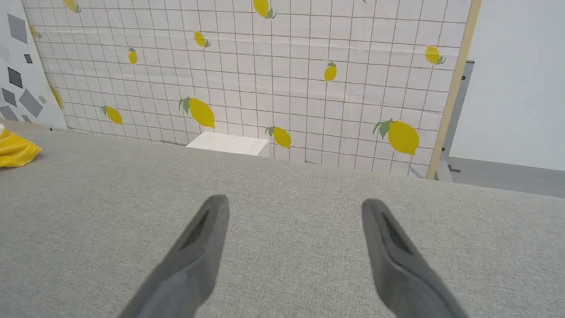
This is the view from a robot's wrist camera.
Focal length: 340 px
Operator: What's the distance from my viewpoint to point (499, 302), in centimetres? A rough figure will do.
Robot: 24 cm
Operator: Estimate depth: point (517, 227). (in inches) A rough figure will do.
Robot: 13 in
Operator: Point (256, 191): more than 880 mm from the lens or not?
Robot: no
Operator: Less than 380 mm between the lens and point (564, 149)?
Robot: no
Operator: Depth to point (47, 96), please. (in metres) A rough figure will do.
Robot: 1.18 m
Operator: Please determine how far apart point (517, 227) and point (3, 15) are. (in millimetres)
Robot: 1451 mm
